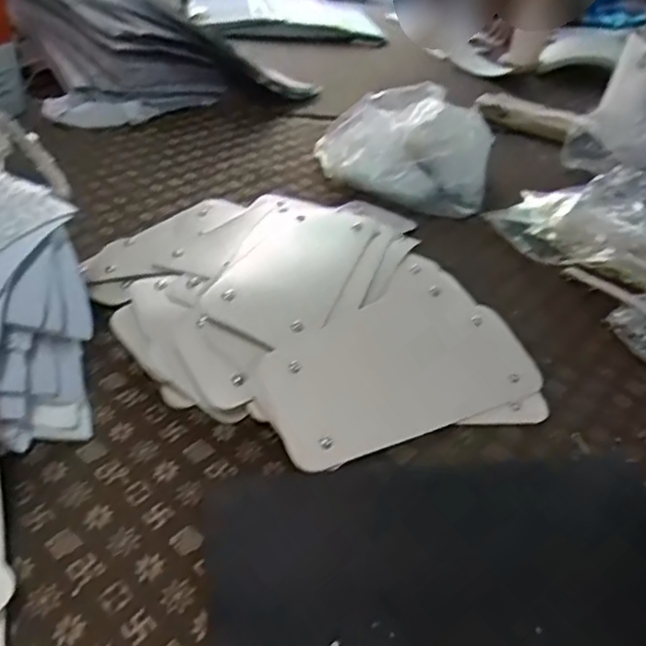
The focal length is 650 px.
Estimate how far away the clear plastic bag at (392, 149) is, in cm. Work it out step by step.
Edge pixels: (313, 148), (491, 147)
Actual span ≈ 29.2 cm
Span in pixels = √((491 − 313)² + (148 − 147)²) = 178 px
Distance = focal length × actual span ÷ span in pixels = 650 × 29.2 ÷ 178 = 106.6 cm
